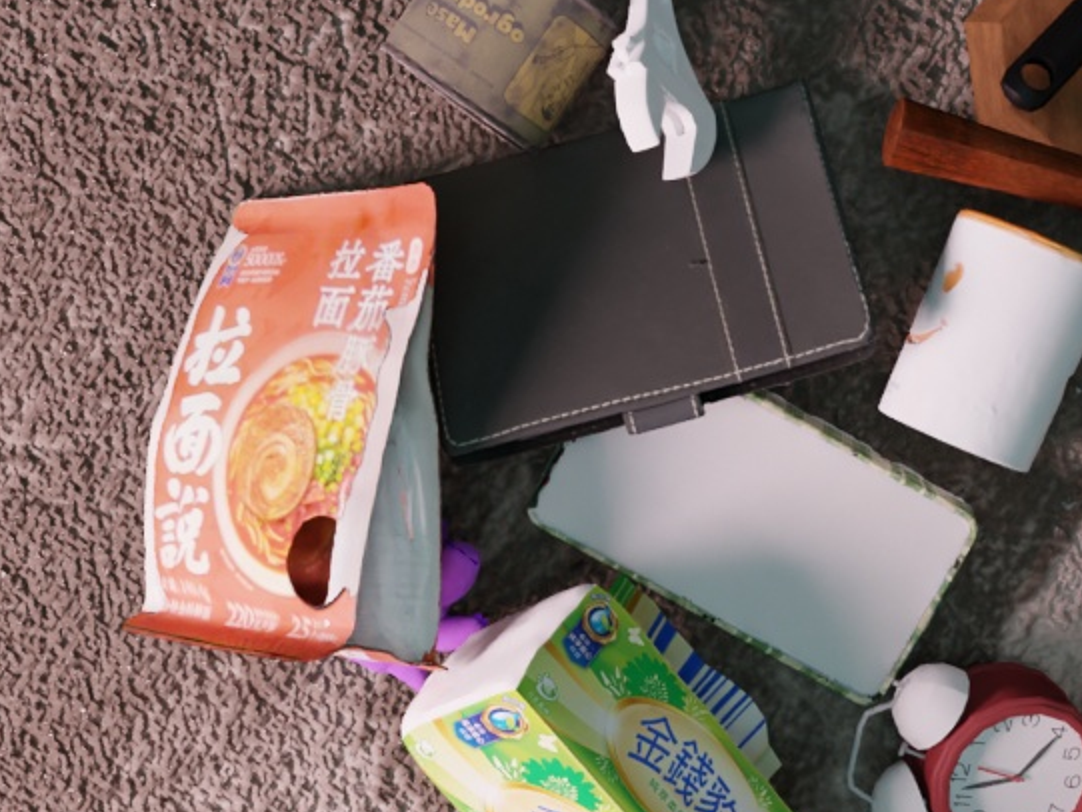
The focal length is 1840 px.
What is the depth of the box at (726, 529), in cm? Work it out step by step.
Edge pixels: (564, 444), (918, 636)
True size ≈ 20.1 cm
Size in the image = √((918 − 564)² + (636 − 444)²) = 403 px
Distance from the camera = focal length × true size / size in the image = 1840 × 20.1 / 403 = 91.8 cm
